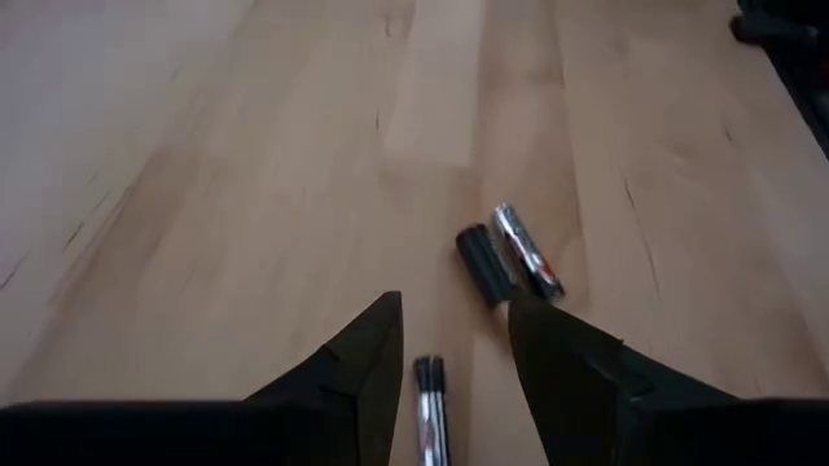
### How far is the thin battery at pixel column 430, row 408 laterally from where the fingertips are in metres? Answer in a sentence.
The arm's lateral step to align the jaws with the thin battery at pixel column 430, row 408 is 0.006m to the left.

### What vertical jog, in the gripper's frame, puts the fingertips in line with the thin battery at pixel column 430, row 408 in metres? Answer in a sentence.
The end-effector-frame vertical offset from the gripper line to the thin battery at pixel column 430, row 408 comes out to 0.041m down.

### Robot, how far forward along the gripper's pointing direction is the thin battery at pixel column 430, row 408 from your fingertips in metres? Answer in a sentence.
The forward distance from the fingertips along the tool axis to the thin battery at pixel column 430, row 408 is 0.010m.

